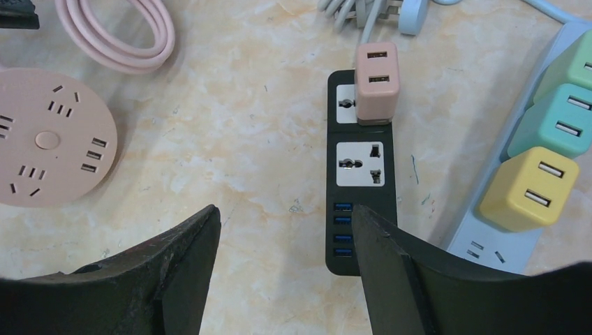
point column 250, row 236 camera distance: 247 mm
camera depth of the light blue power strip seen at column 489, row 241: 193 mm
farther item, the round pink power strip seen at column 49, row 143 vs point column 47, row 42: point column 47, row 42
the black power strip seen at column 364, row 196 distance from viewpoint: 212 mm
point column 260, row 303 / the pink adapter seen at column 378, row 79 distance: 182 mm
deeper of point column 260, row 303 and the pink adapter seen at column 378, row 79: point column 260, row 303
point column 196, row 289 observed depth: 112 mm
